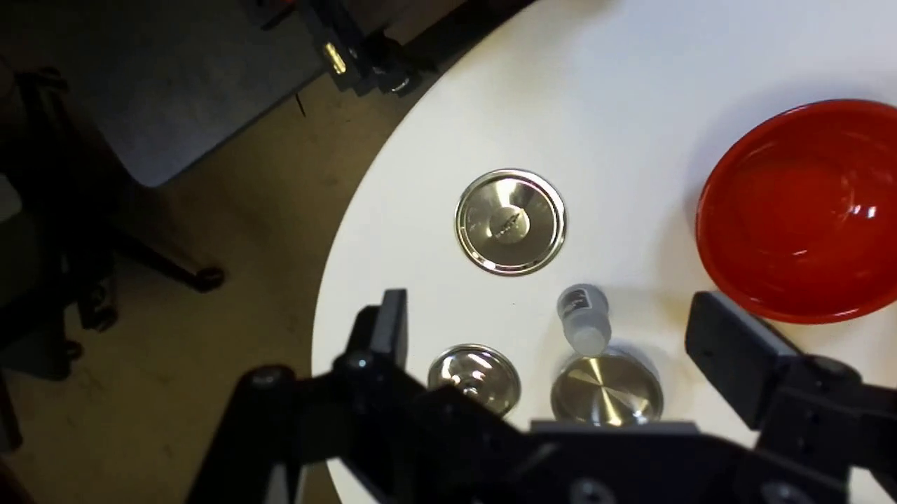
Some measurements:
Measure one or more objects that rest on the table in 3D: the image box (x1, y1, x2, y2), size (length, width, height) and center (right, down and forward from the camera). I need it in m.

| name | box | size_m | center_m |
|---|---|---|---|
| small translucent plastic bottle | [557, 284, 611, 356] | [0.040, 0.031, 0.080] | [0.115, 0.053, 0.436] |

